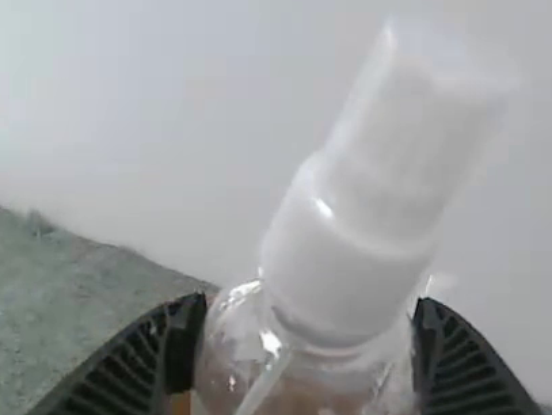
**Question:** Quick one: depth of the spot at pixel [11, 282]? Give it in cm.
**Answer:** Around 49.8 cm.

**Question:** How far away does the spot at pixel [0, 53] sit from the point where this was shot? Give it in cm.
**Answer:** Around 57.0 cm.

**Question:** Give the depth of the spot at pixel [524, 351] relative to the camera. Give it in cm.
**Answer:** Around 46.4 cm.

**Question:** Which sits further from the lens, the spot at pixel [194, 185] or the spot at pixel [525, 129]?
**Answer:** The spot at pixel [194, 185].

